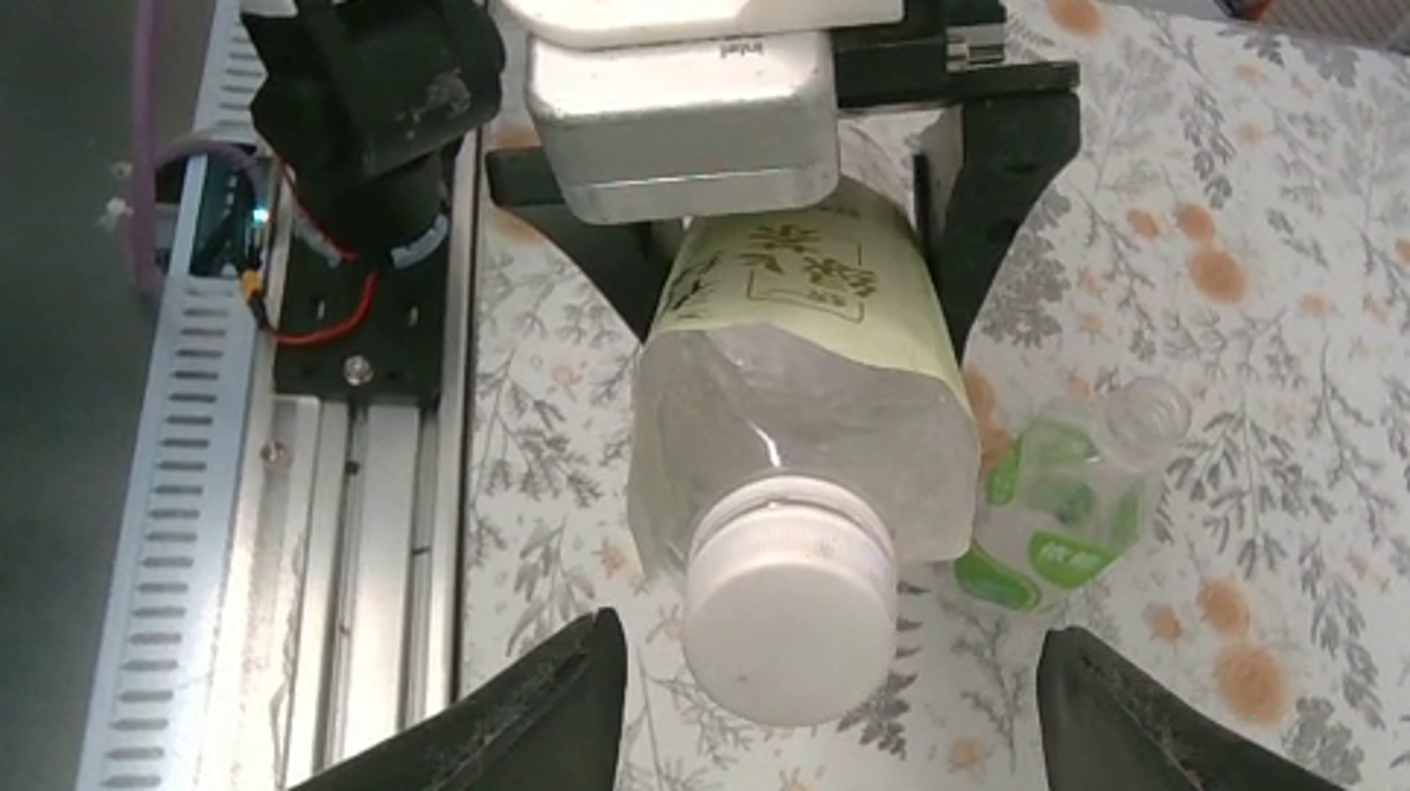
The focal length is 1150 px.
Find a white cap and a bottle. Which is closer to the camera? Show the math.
White cap: pixel (789, 614), depth ~ 15.4 cm
Bottle: pixel (1075, 491), depth ~ 45.7 cm
Compare the depths: 15.4 < 45.7
Closer to the camera: white cap
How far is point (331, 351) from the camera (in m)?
0.51
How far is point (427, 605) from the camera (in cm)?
48.3
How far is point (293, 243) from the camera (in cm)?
53.1
